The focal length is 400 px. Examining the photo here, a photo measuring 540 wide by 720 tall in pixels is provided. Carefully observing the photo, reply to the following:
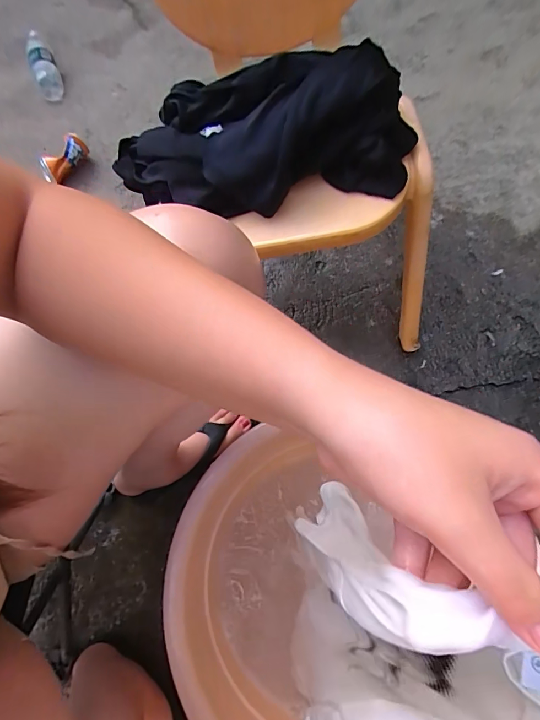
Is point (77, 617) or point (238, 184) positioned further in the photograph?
point (77, 617)

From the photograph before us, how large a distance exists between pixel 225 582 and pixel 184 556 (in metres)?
0.103

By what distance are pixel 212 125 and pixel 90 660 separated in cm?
67.2

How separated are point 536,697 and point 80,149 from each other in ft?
3.379

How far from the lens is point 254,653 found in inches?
20.63

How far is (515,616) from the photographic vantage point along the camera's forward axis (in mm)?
140

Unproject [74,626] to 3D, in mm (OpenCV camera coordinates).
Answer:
(-281, 383, 565)

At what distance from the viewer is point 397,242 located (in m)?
0.753

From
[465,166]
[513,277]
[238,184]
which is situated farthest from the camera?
[465,166]

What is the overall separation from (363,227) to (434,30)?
28.69 inches

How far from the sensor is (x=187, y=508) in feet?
1.636

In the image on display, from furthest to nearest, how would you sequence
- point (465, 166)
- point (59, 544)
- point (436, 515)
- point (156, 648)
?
point (465, 166), point (156, 648), point (59, 544), point (436, 515)

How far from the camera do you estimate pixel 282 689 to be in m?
0.509

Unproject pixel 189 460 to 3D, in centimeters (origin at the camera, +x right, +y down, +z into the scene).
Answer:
(-12.2, 15.3, 60.4)

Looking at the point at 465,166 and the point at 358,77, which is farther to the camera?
the point at 465,166

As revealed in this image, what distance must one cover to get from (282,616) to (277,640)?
2.9cm

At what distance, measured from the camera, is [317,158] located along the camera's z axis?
426mm

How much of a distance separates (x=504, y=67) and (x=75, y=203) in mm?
925

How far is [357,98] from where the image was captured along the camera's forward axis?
0.404 metres

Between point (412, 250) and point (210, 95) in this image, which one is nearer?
point (210, 95)

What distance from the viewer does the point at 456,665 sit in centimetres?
25.2

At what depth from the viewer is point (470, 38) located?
83.2cm

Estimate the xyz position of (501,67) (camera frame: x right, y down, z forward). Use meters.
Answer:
(0.449, -0.567, 0.796)
